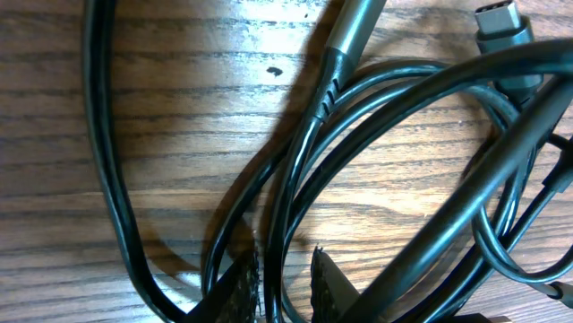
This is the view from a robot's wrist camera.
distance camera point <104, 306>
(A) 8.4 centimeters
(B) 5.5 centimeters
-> (A)
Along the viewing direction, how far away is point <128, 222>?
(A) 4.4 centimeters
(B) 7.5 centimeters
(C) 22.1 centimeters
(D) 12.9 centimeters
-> (B)
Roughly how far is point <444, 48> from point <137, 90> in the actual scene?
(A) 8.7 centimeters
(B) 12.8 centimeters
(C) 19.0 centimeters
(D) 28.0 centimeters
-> (A)
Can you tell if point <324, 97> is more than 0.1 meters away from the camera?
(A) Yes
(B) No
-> (B)
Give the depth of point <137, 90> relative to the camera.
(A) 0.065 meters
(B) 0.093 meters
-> (A)
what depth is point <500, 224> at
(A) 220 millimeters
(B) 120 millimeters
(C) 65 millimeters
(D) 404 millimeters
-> (B)
